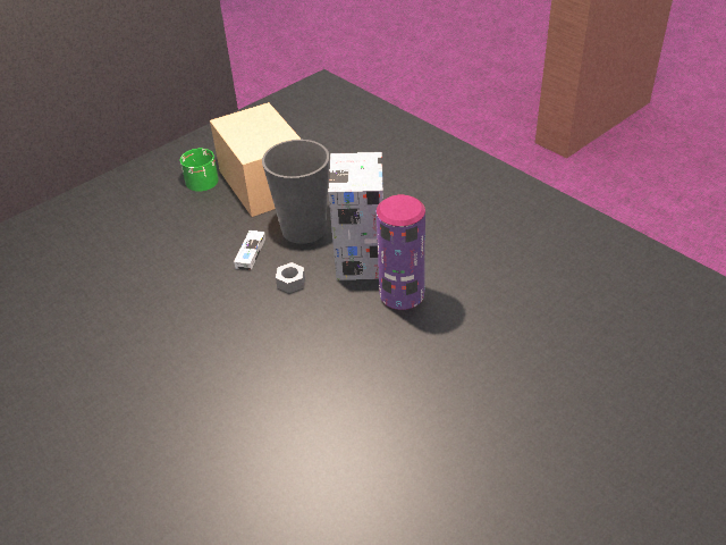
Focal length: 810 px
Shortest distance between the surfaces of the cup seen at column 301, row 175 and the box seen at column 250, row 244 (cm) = 2
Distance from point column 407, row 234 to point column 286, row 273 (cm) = 19
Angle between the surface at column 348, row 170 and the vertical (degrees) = 90
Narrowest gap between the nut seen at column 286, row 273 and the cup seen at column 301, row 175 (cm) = 5
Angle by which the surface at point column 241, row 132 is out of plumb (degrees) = 90
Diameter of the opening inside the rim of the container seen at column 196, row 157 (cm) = 4
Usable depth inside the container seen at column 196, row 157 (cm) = 4
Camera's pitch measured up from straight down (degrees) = 48
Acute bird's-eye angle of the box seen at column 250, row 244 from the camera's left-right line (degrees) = 78
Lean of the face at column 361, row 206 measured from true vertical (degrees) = 0
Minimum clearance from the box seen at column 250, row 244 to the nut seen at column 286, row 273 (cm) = 4
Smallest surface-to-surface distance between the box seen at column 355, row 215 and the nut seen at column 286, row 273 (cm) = 4
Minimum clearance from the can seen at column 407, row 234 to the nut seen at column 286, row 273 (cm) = 9
